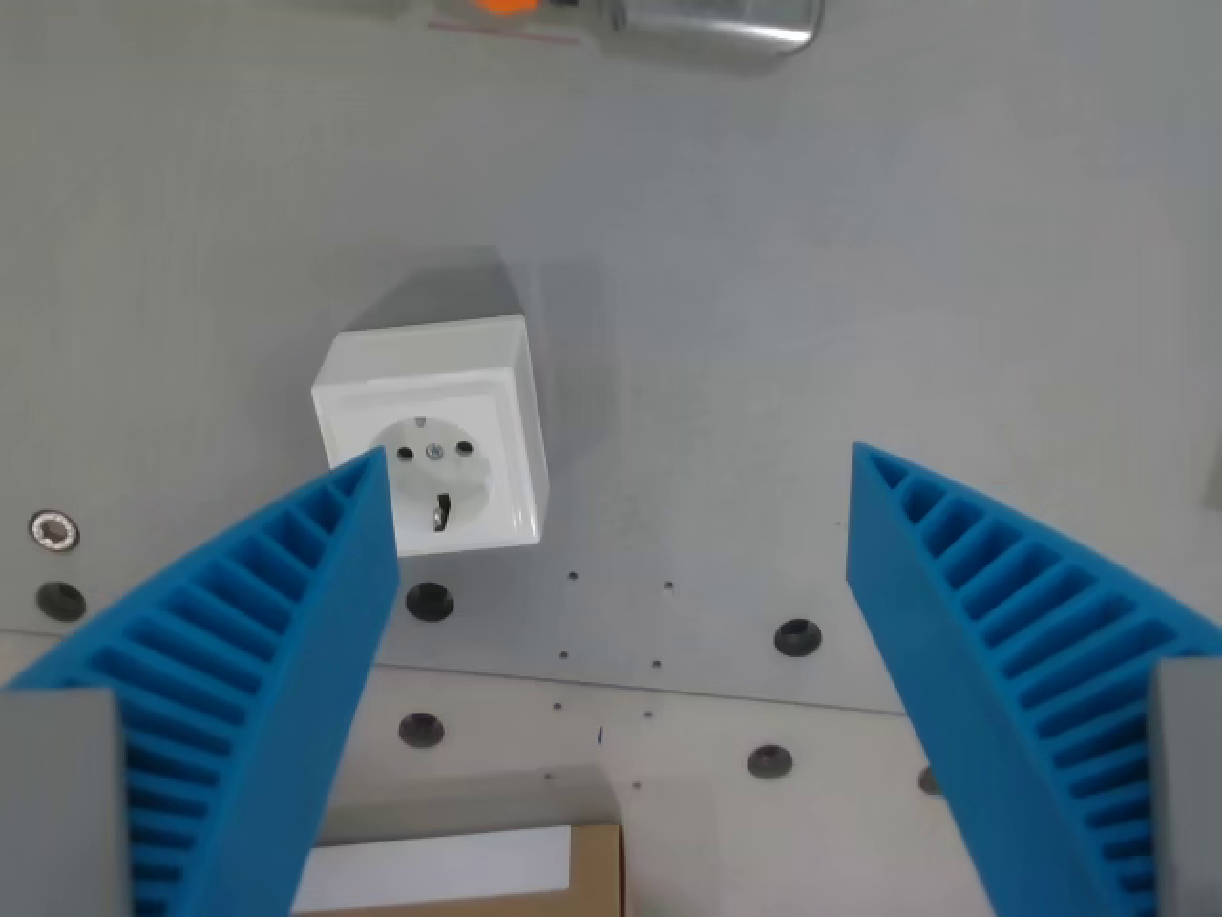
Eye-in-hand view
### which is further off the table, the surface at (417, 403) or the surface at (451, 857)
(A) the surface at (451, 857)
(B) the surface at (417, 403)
B

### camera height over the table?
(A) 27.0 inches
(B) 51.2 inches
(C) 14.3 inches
C

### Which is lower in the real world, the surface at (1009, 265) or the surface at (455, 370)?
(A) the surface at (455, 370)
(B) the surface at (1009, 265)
B

